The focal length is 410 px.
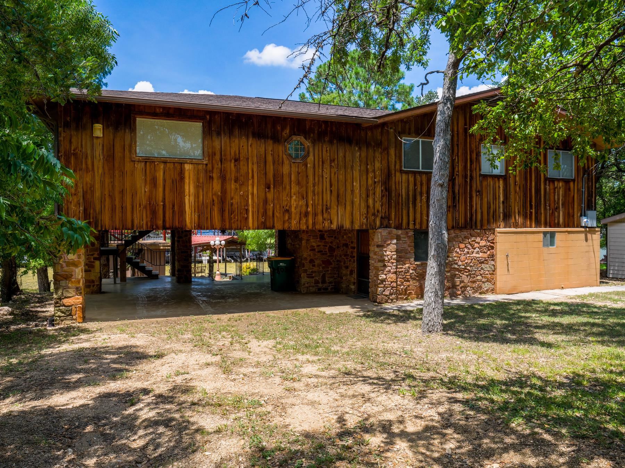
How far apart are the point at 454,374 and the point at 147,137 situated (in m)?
7.74

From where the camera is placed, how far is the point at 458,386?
4.89 meters

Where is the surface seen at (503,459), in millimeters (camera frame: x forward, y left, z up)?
(3258, -1517, -1789)

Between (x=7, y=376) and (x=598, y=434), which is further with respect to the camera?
(x=7, y=376)

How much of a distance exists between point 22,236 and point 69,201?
579 centimetres

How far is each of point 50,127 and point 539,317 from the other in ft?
37.2

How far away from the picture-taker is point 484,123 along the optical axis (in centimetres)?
776

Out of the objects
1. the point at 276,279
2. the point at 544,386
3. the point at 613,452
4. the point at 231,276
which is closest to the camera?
the point at 613,452

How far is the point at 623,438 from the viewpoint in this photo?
139 inches

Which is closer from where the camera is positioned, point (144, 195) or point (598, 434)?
point (598, 434)

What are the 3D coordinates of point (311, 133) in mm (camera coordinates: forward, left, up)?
(10297, 13, 2521)

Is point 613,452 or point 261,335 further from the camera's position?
point 261,335

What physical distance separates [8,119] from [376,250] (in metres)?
9.32

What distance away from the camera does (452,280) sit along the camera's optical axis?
12016 mm

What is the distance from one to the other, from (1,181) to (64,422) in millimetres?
2306

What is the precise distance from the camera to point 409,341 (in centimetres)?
718

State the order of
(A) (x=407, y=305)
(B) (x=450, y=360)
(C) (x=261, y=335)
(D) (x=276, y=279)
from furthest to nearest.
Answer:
(D) (x=276, y=279)
(A) (x=407, y=305)
(C) (x=261, y=335)
(B) (x=450, y=360)

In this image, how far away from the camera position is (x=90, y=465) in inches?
126

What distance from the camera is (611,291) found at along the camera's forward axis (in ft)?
43.2

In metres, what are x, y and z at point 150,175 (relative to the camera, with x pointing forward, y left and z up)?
(8.99, 3.56, 1.27)

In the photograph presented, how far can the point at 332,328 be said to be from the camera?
8.16 meters

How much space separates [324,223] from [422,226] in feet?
9.61

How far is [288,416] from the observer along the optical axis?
4.11 meters
